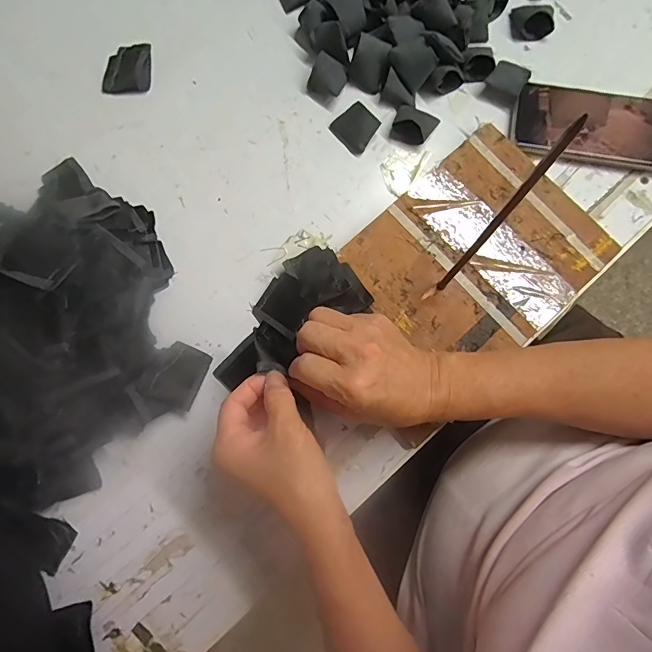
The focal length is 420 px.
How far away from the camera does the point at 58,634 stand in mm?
343

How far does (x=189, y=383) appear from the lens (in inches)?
14.77

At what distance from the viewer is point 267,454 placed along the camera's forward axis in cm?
25.5

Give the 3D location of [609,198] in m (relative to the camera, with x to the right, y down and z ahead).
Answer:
(0.282, -0.126, 0.418)

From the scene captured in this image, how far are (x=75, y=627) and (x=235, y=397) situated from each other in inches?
9.57

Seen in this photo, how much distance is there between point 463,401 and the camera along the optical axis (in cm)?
29.7

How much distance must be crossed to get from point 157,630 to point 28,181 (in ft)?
1.41

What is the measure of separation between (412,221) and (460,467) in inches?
9.10

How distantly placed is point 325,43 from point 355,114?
0.264 feet

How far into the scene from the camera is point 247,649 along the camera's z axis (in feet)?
3.38

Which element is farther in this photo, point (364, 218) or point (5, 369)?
point (364, 218)

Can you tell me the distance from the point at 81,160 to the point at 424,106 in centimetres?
35.3

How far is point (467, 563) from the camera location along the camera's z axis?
0.32 m

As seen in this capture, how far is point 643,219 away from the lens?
16.20 inches

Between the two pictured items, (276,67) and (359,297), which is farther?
(276,67)

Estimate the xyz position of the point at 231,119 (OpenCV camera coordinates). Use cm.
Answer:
(-9.6, -21.2, 43.2)

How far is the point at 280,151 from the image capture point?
42.7 cm

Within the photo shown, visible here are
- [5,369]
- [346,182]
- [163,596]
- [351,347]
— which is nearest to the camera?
[351,347]

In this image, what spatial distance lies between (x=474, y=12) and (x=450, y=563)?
1.683 feet

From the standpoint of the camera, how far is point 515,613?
0.25 m

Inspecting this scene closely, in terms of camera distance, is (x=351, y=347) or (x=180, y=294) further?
(x=180, y=294)

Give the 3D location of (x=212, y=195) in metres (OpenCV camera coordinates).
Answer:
(-0.112, -0.129, 0.418)

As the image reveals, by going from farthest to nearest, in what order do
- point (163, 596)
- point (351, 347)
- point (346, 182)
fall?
1. point (346, 182)
2. point (163, 596)
3. point (351, 347)
